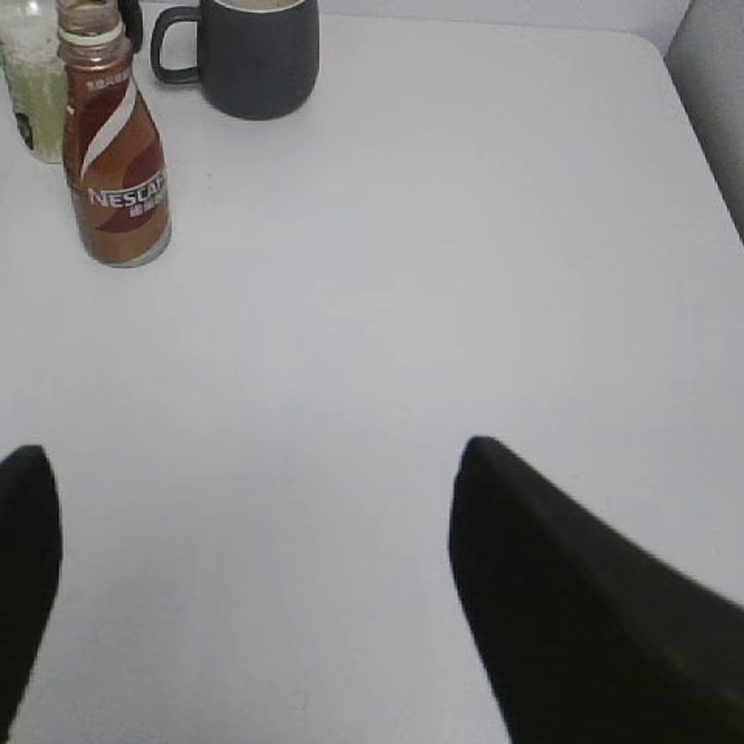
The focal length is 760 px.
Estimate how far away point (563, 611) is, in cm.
8.4
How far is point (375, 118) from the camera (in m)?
0.551
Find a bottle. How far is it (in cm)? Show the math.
Pixel: (115, 158)
Edge pixels: (66, 136), (154, 127)
Apparent size = sqrt((154 - 66)^2 + (136 - 127)^2) = 88 px
Physical size: about 4.5 cm
Distance from the camera = focal length * physical size / apparent size = 760 * 4.5 / 88 = 38.9 cm
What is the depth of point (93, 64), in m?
0.362
